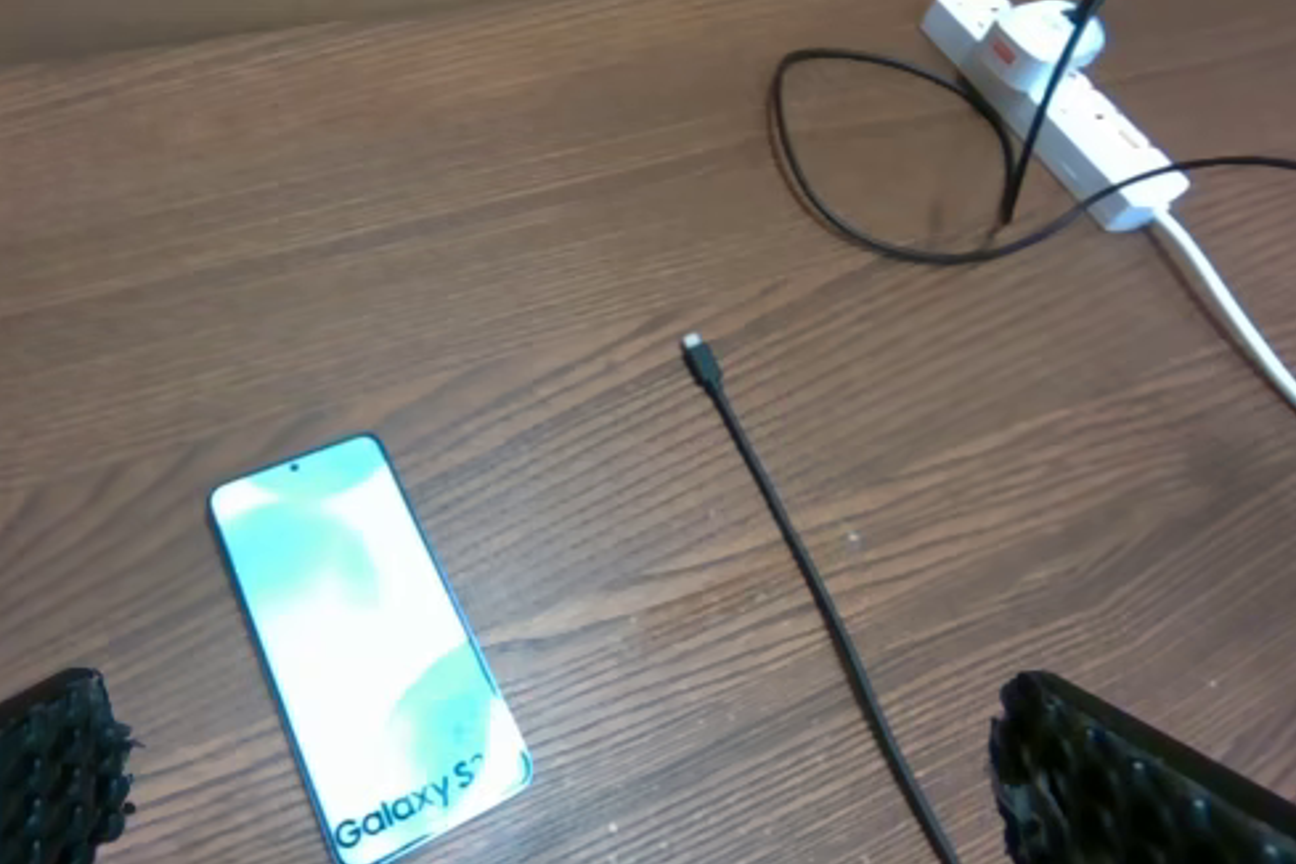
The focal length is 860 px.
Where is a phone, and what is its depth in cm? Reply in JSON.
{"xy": [369, 650], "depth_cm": 32.8}
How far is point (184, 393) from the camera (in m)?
0.380
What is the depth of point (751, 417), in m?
0.421
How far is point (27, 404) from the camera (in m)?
0.366
